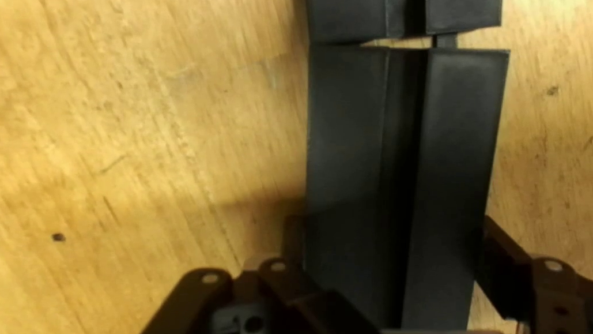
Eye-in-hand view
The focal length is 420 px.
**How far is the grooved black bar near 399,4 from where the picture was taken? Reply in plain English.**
The depth at the grooved black bar near 399,4 is 5.3 inches.

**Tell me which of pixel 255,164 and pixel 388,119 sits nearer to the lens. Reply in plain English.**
Pixel 255,164 and pixel 388,119 differ in depth, and the closer of them is pixel 388,119.

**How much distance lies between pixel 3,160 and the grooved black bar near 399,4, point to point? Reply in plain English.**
The segment joining pixel 3,160 and the grooved black bar near 399,4 has a length of 6.0 inches.

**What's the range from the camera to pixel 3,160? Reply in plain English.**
Pixel 3,160 lies at roughly 6.3 inches from the camera.

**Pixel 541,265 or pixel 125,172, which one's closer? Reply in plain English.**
Checking pixel 125,172 against pixel 541,265, the one with less depth is pixel 541,265.

